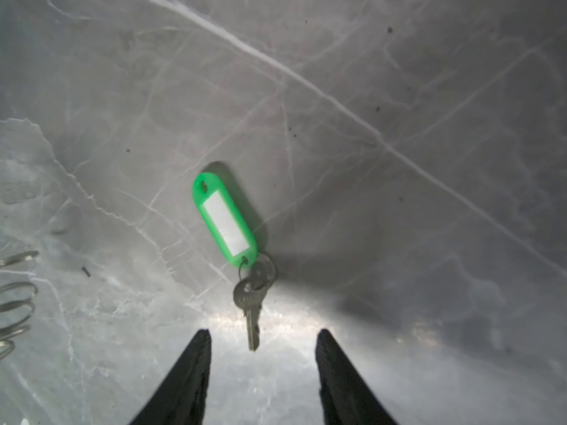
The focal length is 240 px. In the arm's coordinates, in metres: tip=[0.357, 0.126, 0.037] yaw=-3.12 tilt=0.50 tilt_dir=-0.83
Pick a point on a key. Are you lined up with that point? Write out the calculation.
Key: at (250, 291)
Going straight down, the gripper lands at: (274, 311)
Offset right in the image: about -0.011 m
Offset up in the image: about 0.010 m
Image right, in the arm's axes = (cos(yaw), sin(yaw)) = (cos(-3.12), sin(-3.12)) = (-1.000, -0.022)
Image up, in the arm's axes = (-sin(yaw), cos(yaw)) = (0.022, -1.000)
Move = offset right * image right + offset up * image up = -0.011 * (-1.000, -0.022) + 0.010 * (0.022, -1.000) = (0.011, -0.010) m
Target = tip + move = (0.357, 0.126) + (0.011, -0.010) = (0.368, 0.116) m
Distance to move = sqrt(0.011^2 + (-0.010)^2) = 0.015 m
Lined up (within 0.02 m)? 0.015 < 0.02, so yes
